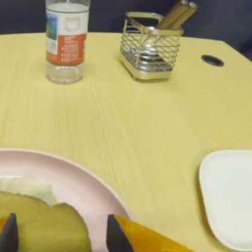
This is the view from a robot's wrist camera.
depth reading for the pink plate at (95, 191) (inches) = 8
the white square tray at (249, 200) vs the paler leaf at (26, 185) nearer camera = paler leaf
pixel (174, 162) distance from viewpoint (inches) = 11
